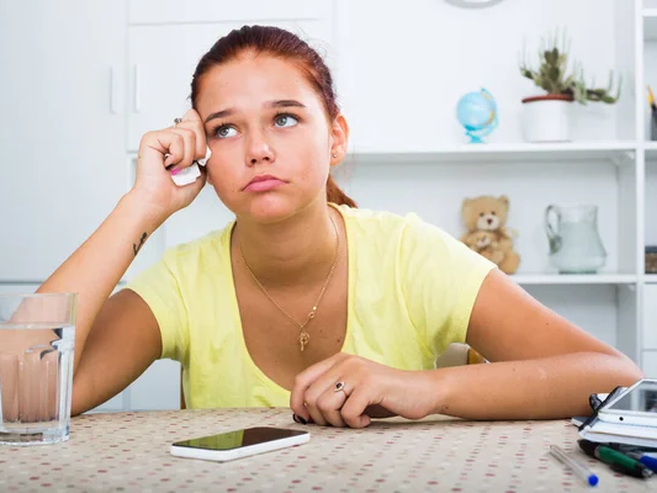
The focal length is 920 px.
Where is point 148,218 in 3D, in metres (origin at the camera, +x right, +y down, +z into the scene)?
(-0.27, -0.04, 1.40)

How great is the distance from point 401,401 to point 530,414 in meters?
0.16

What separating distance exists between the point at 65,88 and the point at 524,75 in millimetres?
1514

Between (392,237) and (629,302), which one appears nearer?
(392,237)

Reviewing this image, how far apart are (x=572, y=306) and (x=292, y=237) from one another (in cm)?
195

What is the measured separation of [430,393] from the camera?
3.42 feet

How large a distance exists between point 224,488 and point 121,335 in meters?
0.74

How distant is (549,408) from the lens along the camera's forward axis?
1060 mm

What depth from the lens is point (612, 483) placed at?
2.28ft

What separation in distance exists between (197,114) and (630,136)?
193cm

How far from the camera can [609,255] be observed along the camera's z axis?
3.16 m

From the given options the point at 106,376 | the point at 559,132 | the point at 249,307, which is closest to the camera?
the point at 106,376

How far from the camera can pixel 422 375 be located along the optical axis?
1.07m

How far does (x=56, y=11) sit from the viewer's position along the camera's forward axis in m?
3.07

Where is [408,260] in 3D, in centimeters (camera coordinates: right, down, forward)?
(13, 2, 151)

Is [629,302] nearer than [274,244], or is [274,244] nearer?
[274,244]

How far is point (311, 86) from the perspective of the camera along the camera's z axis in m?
1.46

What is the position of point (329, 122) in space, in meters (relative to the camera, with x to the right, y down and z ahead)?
(0.00, -0.20, 1.51)

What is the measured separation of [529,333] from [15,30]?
94.4 inches

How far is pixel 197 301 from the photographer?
1514mm

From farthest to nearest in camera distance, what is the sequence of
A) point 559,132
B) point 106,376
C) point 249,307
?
point 559,132, point 249,307, point 106,376

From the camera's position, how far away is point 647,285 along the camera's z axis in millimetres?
2844

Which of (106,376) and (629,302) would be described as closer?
(106,376)
